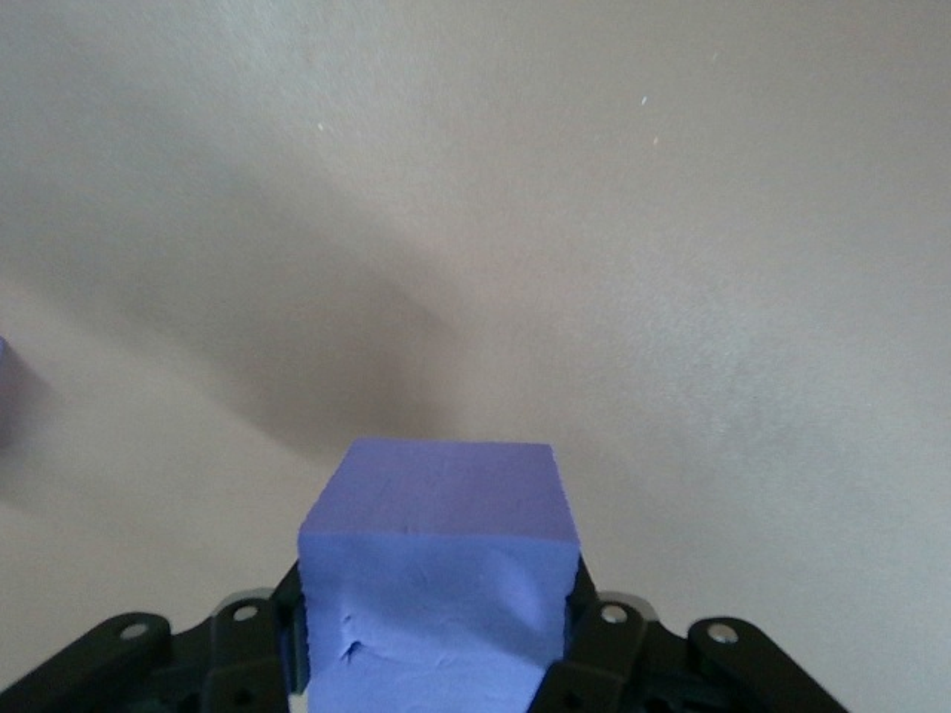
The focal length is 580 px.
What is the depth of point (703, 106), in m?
0.21
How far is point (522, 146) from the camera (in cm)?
21.3
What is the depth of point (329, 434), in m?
0.24
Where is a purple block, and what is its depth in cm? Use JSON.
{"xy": [440, 550], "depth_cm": 11.7}
